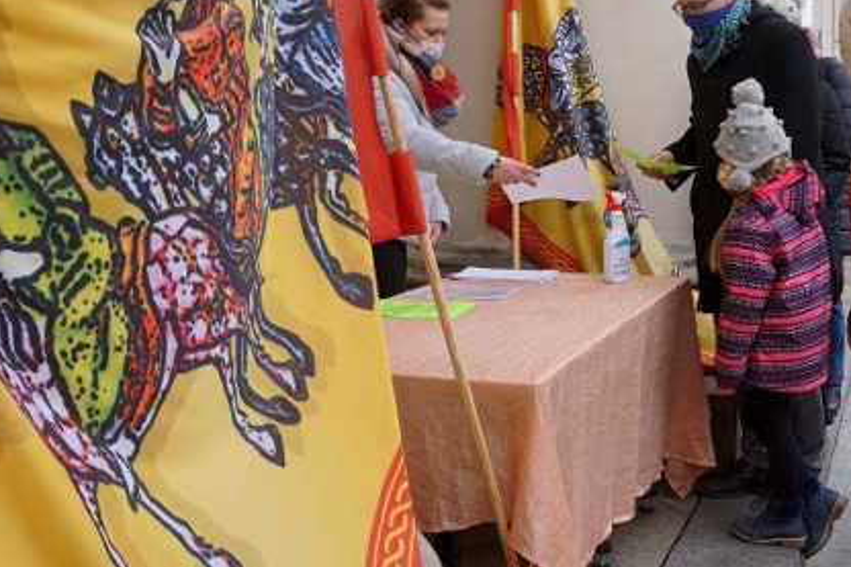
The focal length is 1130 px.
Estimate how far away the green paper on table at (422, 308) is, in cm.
395.7
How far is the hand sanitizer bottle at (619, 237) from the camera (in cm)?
459.4
